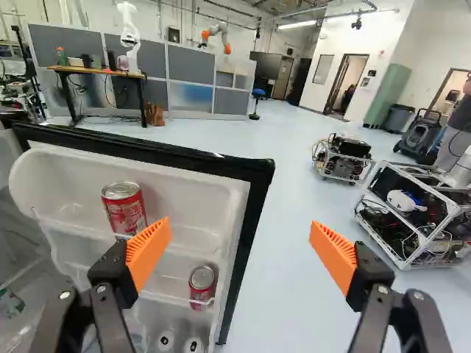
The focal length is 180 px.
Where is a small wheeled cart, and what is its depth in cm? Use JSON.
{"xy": [343, 158], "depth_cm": 197.1}
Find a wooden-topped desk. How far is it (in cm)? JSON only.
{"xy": [96, 71], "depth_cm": 217.7}
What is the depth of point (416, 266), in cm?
111.9
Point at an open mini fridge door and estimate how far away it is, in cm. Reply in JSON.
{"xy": [254, 214], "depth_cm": 32.5}
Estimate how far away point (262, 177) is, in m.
0.288
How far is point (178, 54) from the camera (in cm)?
288.8
